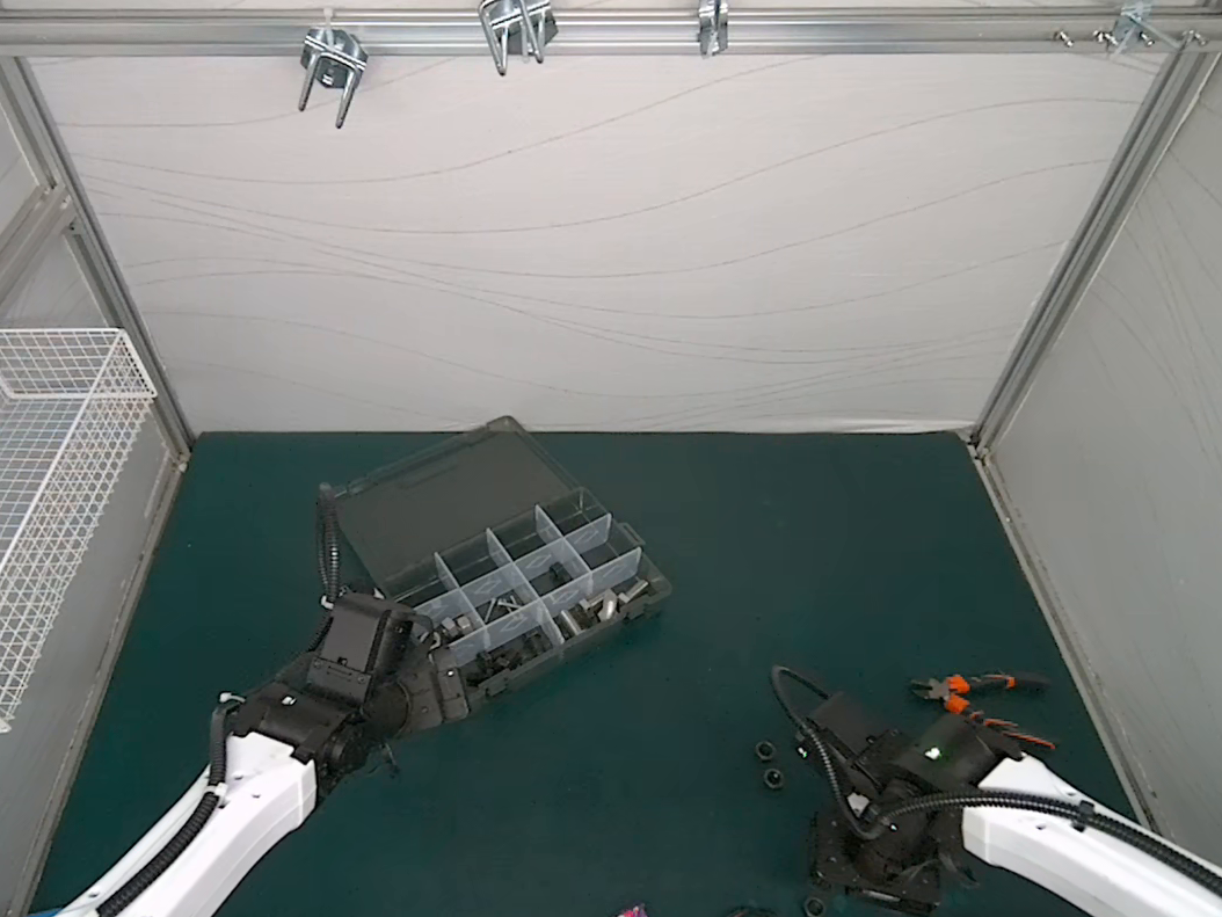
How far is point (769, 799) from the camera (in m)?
0.91
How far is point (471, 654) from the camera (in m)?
0.99
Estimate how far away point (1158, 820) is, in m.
0.94
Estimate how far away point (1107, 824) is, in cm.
50.6
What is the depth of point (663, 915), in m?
0.81
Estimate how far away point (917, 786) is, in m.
0.58
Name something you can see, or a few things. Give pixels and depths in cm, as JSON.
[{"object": "clear plastic organizer box", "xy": [500, 553], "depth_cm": 105.5}, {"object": "orange black side cutters", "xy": [952, 691], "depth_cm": 96.8}]
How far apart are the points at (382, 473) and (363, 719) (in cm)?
60.3
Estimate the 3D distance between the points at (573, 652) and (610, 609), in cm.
7.0
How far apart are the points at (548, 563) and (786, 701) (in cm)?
43.8
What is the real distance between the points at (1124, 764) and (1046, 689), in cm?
12.3
